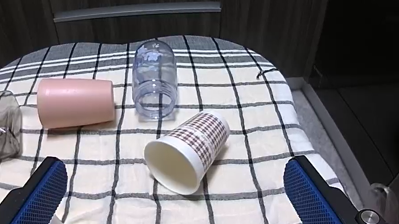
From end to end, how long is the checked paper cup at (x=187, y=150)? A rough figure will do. About 0.10 m
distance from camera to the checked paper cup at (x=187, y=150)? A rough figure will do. About 0.27 m
